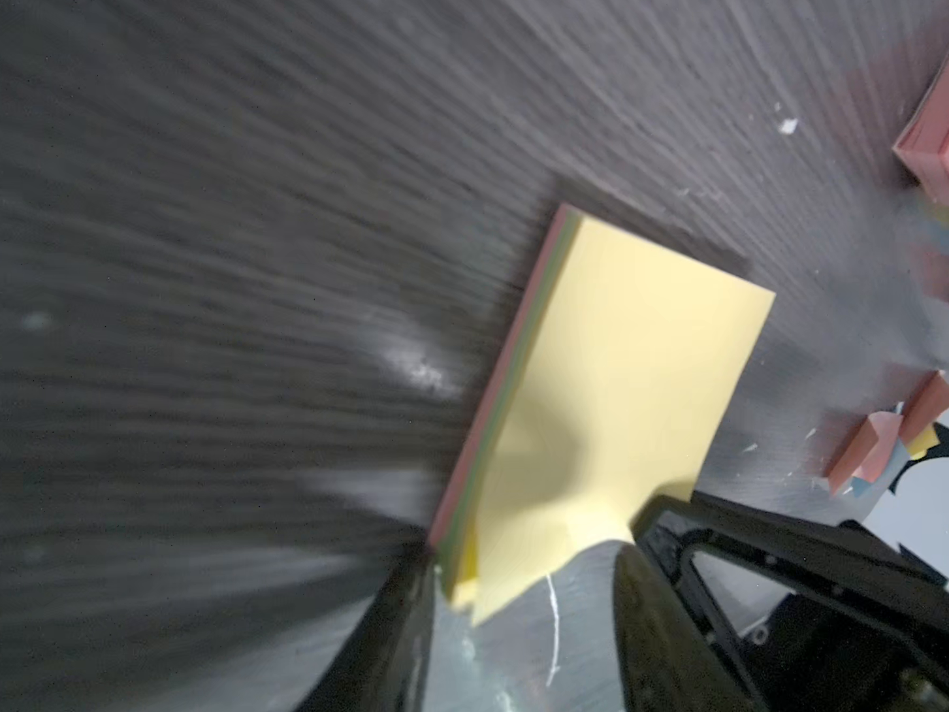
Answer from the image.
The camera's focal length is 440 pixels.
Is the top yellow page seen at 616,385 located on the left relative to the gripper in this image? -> no
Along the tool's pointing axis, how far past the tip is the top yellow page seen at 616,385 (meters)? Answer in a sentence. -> For the fingertips to be even with the top yellow page seen at 616,385, the arm must advance 0.016m.
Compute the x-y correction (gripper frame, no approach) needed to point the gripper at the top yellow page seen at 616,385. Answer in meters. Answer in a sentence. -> Aligning the claw with the top yellow page seen at 616,385 in the gripper's own frame takes 0.022m to the right and 0.035m up.
